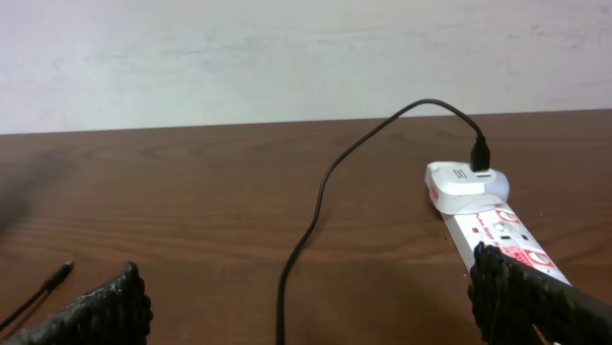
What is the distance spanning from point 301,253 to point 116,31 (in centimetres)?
51.2

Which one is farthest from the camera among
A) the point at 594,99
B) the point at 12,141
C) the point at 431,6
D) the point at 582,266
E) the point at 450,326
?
the point at 12,141

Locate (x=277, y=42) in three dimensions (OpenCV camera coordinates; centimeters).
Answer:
(-4.9, -21.9, 55.1)

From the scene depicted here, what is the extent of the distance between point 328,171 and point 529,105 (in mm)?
398

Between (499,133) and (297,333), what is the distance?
1.492ft

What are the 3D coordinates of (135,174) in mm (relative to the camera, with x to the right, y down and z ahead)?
(-262, 2, 496)

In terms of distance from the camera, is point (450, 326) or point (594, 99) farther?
point (594, 99)

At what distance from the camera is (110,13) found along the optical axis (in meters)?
0.543

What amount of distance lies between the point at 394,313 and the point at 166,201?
1.021 ft

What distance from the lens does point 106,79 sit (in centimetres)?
60.3

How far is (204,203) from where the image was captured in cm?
41.9

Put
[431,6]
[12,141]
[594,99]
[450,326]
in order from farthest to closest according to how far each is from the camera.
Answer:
[12,141] → [594,99] → [431,6] → [450,326]

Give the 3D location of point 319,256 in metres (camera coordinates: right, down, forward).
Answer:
(0.013, 0.083, 0.328)

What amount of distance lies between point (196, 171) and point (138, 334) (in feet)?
1.371

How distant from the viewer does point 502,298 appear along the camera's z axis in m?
0.077

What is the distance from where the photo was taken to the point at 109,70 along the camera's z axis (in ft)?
1.951

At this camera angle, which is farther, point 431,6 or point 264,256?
point 431,6

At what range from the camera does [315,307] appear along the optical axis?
0.278 metres

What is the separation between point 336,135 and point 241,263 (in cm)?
30.5

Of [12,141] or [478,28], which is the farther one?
[12,141]

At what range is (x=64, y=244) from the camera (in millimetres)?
369

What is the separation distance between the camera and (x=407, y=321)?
26.2 centimetres

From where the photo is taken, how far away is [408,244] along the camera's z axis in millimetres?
334
